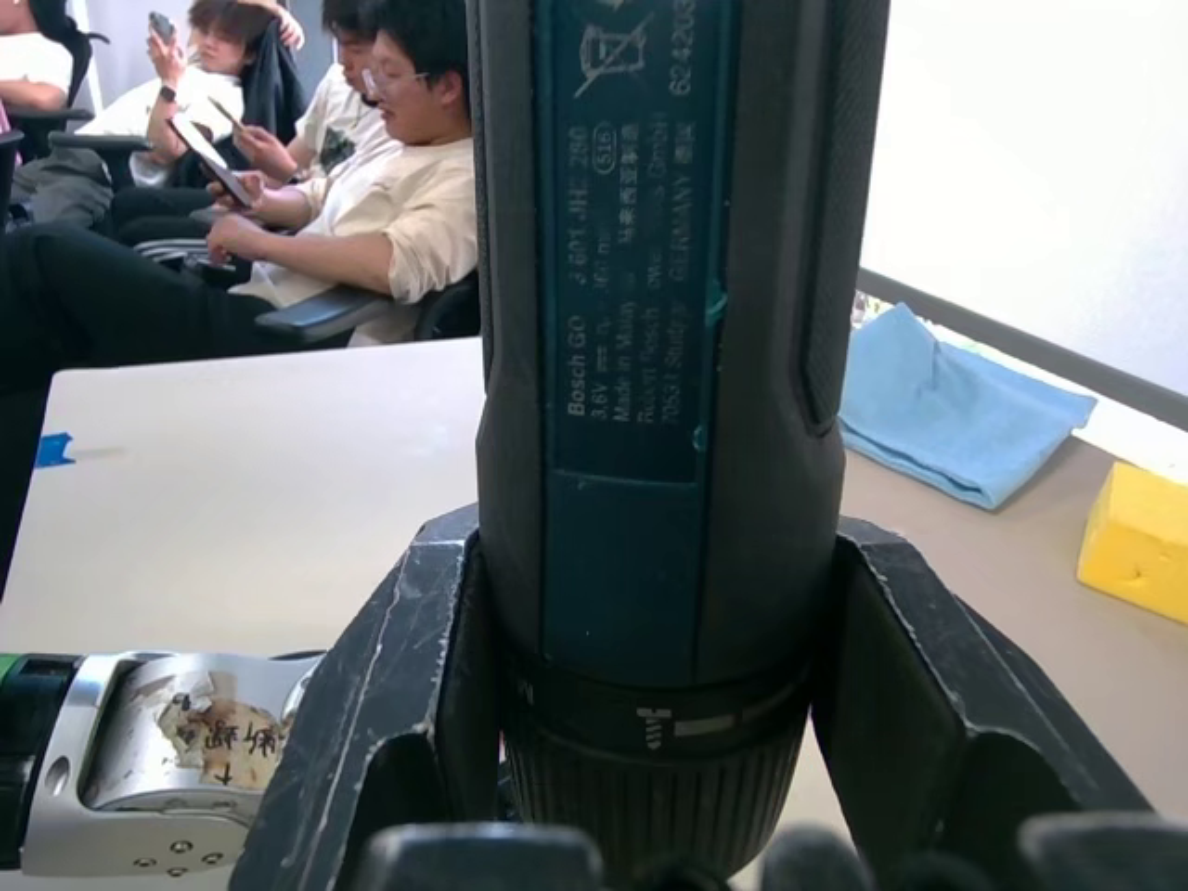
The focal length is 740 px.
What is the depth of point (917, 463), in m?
0.541
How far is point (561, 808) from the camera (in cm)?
8.1
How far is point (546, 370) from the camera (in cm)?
6.2
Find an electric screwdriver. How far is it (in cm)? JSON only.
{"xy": [671, 231], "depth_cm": 5.8}
